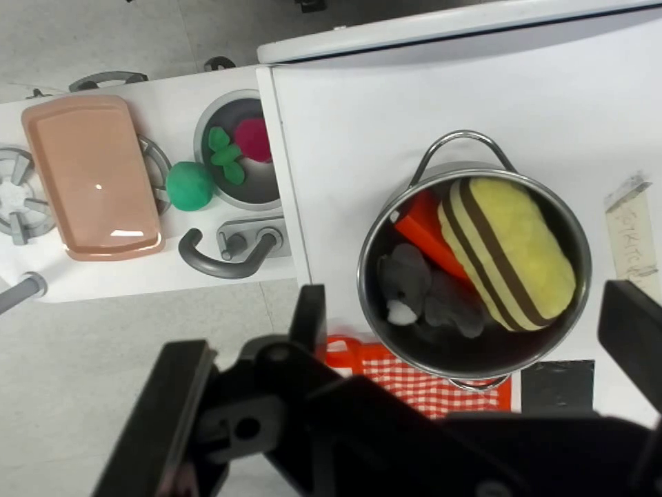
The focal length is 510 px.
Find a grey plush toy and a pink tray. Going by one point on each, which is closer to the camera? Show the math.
Grey plush toy: pixel (409, 283), depth ≈ 29.3 cm
Pink tray: pixel (93, 180), depth ≈ 68.8 cm
Depths: 29.3 < 68.8
Closer to the camera: grey plush toy
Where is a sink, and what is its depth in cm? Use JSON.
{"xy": [237, 197], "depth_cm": 70.0}
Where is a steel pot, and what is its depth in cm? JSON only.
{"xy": [465, 355], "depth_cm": 29.4}
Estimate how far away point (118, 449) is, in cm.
8.6
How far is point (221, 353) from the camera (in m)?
1.308
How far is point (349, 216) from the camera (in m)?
0.319
